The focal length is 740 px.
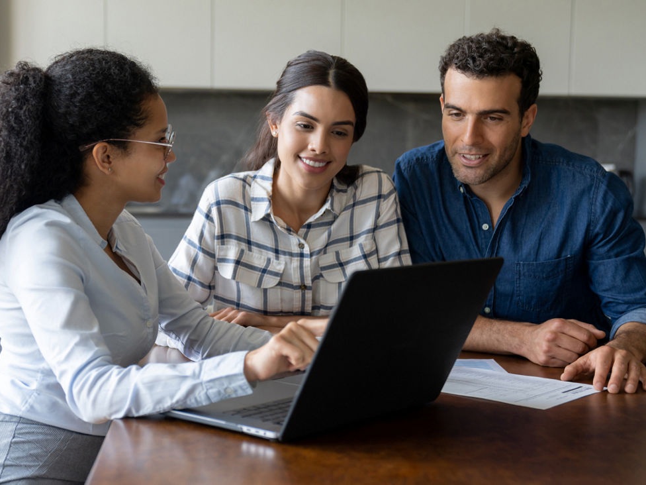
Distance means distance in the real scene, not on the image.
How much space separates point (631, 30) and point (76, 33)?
284 cm

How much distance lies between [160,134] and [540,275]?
3.30ft

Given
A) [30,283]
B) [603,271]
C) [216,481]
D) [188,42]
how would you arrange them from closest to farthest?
1. [216,481]
2. [30,283]
3. [603,271]
4. [188,42]

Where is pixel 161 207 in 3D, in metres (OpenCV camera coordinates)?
(-0.92, -0.20, 4.18)

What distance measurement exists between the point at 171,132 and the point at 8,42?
8.59 feet

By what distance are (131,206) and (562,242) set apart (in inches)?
110

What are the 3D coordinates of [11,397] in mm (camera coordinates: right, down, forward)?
(-495, 247, 1153)

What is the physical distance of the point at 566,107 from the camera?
4329mm

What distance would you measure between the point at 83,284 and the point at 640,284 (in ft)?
4.09

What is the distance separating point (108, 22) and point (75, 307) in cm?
294

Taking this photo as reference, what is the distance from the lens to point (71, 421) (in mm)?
1153

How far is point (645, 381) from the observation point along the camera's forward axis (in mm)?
1222

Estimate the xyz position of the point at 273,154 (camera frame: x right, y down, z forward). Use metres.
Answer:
(-0.14, -0.24, 2.03)

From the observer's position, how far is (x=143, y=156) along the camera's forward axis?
1307mm

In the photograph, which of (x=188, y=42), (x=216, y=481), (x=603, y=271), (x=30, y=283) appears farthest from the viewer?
(x=188, y=42)

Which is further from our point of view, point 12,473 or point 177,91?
point 177,91

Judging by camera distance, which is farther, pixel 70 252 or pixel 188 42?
pixel 188 42

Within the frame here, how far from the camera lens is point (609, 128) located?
4.35m

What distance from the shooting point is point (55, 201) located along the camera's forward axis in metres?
1.24

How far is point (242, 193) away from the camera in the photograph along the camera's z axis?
1868mm

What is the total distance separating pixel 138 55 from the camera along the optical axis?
368 cm

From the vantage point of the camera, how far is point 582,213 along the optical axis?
5.92ft
